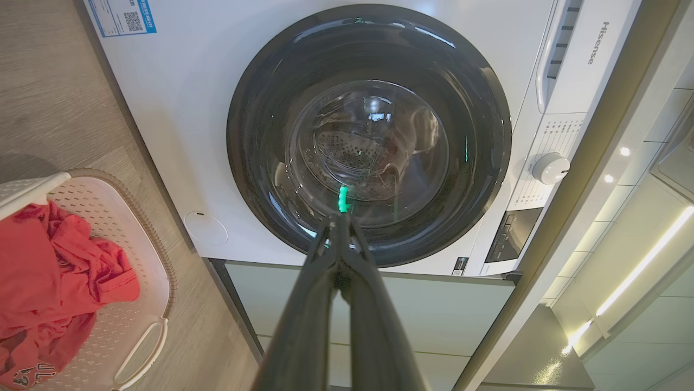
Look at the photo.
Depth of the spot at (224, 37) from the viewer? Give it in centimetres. 40.0cm
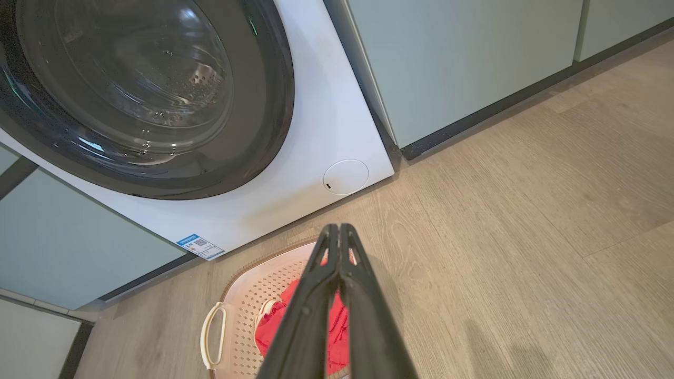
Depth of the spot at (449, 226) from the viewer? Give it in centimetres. 54.4cm
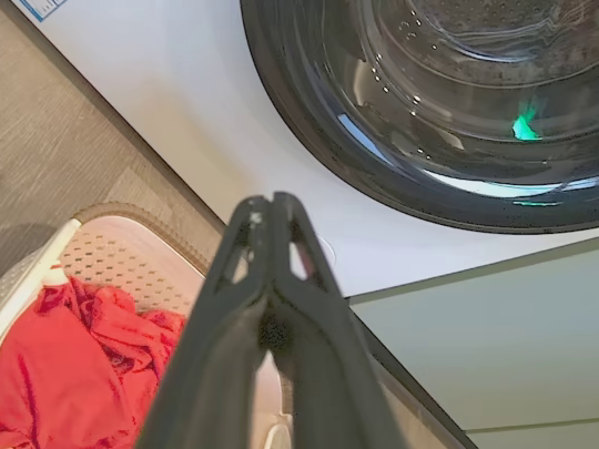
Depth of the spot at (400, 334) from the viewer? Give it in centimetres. 87.3cm
